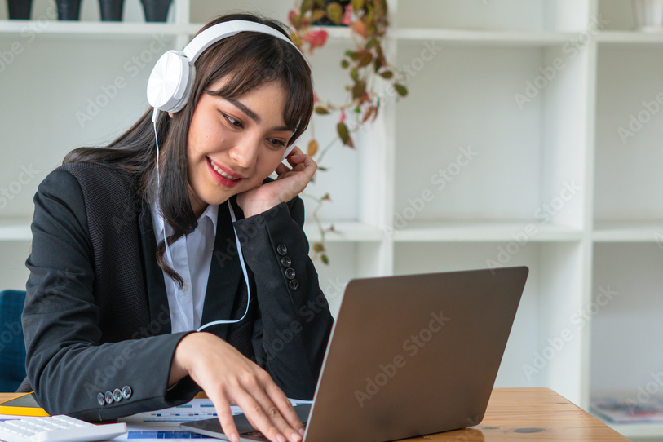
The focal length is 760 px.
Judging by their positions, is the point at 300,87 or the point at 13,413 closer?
the point at 13,413

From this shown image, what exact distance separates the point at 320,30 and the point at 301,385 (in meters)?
1.19

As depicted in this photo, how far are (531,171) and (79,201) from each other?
5.83 feet

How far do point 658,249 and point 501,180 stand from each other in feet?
2.03

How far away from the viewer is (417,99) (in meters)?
2.59

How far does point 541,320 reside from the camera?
264 cm

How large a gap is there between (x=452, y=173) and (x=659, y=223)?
2.36 ft

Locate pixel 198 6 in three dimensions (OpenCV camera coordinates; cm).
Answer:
(-43, -69, 245)

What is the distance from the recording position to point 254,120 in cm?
129

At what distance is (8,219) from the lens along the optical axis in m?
2.37

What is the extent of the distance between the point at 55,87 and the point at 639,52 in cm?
195

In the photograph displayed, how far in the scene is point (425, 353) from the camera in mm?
882

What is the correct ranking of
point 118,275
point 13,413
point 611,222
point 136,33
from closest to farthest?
1. point 13,413
2. point 118,275
3. point 136,33
4. point 611,222

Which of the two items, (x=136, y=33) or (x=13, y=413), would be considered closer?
(x=13, y=413)

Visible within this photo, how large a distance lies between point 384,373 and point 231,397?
0.61ft

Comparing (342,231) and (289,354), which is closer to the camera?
(289,354)

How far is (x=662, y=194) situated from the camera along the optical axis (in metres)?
2.67

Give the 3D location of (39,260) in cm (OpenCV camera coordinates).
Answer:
(-45, 6, 119)

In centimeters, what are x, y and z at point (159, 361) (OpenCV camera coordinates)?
(-21, 17, 94)

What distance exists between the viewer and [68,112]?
7.99 ft

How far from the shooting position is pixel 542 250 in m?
2.65

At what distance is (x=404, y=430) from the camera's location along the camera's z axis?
923 mm

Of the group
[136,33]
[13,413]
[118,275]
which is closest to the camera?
[13,413]
